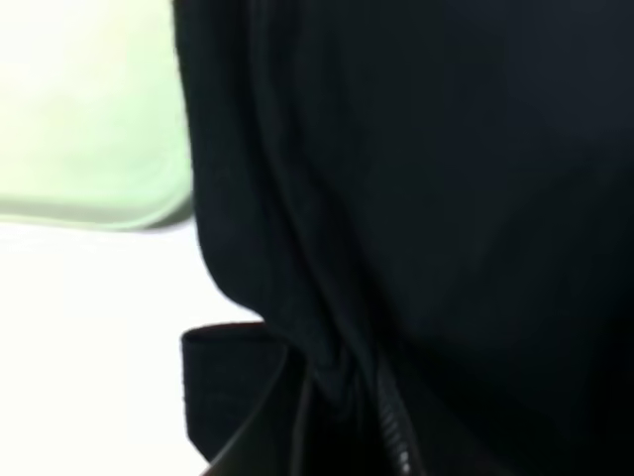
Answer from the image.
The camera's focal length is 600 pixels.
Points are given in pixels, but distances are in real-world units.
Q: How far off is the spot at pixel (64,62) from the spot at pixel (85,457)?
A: Roughly 14.1 cm.
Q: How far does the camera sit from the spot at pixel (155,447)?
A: Roughly 22.3 cm.
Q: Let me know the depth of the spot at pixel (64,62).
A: Roughly 19.1 cm.
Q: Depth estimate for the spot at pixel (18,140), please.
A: Roughly 19.7 cm.
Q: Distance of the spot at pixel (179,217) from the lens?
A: Roughly 20.2 cm.
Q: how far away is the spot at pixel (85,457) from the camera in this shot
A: Roughly 22.5 cm.
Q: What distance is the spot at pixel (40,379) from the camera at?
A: Roughly 21.8 cm.
